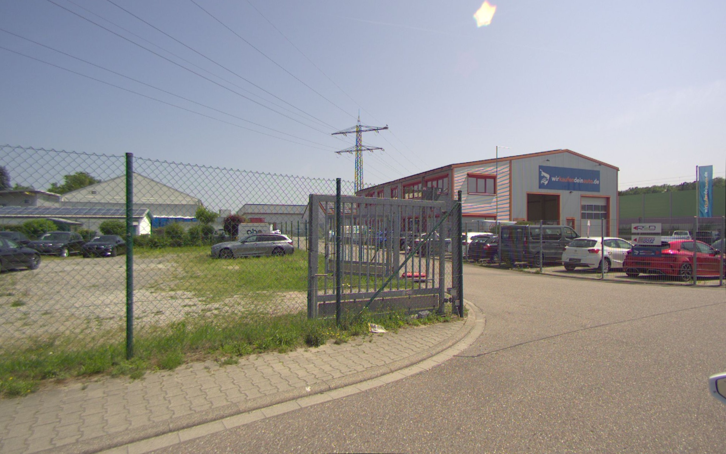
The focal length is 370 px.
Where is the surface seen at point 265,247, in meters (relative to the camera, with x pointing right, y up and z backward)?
(-5.78, -0.99, -21.39)

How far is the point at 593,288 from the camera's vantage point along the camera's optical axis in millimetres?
9944

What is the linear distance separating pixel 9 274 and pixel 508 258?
65.6 feet

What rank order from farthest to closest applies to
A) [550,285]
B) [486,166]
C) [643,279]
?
[486,166] → [643,279] → [550,285]

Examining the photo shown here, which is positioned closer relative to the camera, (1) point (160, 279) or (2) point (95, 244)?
(1) point (160, 279)

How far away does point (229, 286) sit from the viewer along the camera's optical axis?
11003 millimetres

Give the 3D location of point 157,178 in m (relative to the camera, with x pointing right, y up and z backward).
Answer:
(-35.86, 8.41, -64.00)

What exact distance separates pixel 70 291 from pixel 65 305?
2.17 meters

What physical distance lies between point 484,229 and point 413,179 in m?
14.2

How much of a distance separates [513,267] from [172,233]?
26.9m

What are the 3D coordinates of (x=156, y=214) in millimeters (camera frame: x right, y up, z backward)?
(-34671, 2484, -61720)

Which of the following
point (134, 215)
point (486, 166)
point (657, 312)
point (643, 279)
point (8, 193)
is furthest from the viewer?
point (8, 193)

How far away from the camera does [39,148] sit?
3.39 metres

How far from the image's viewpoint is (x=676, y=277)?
1238cm

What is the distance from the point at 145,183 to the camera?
63.1 meters

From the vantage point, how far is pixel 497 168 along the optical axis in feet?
106

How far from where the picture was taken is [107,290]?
34.7 feet

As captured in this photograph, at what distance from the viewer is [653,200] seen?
56889 millimetres

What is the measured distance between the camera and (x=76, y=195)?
196 ft

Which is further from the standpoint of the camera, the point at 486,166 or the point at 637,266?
the point at 486,166

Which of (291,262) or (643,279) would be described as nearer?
(643,279)

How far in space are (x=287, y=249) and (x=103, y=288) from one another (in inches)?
443

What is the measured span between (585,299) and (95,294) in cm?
1222
